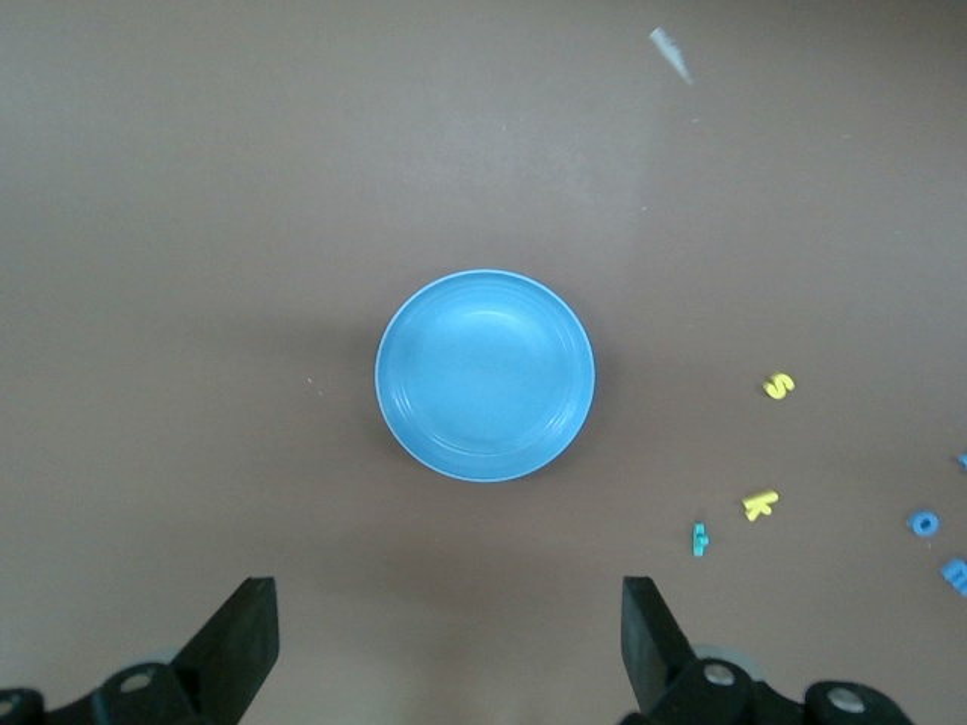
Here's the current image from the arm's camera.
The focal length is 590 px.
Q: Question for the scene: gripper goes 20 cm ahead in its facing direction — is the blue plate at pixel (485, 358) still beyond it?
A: Yes.
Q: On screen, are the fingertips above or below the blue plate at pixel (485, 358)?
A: Below.
